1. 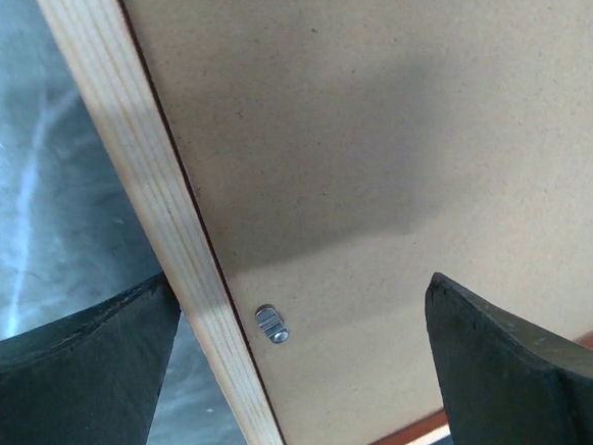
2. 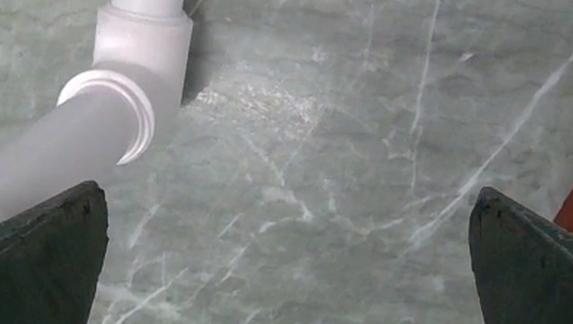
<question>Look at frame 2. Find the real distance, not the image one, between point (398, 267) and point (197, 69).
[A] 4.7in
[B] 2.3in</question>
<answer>[A] 4.7in</answer>
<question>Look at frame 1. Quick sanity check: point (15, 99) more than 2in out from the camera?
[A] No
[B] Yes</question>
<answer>[B] Yes</answer>
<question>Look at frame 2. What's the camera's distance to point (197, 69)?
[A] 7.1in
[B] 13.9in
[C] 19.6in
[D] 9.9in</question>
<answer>[D] 9.9in</answer>
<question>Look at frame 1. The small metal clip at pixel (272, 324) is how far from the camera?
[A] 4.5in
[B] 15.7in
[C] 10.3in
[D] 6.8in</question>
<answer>[D] 6.8in</answer>
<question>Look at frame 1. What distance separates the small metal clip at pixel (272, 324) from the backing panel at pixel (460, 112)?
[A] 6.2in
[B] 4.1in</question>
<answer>[B] 4.1in</answer>
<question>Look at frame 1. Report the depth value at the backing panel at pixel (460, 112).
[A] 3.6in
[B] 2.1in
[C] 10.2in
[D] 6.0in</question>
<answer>[D] 6.0in</answer>
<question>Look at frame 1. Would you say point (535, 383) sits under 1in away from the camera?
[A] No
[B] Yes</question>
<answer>[A] No</answer>
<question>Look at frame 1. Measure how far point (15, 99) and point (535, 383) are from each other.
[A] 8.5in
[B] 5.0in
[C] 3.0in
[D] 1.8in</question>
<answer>[B] 5.0in</answer>
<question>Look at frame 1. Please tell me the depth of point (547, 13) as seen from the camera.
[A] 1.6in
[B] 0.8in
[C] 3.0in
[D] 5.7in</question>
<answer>[D] 5.7in</answer>
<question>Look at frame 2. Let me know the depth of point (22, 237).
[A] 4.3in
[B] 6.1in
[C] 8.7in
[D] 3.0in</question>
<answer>[A] 4.3in</answer>
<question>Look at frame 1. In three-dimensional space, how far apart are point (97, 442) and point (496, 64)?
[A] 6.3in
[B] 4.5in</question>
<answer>[A] 6.3in</answer>
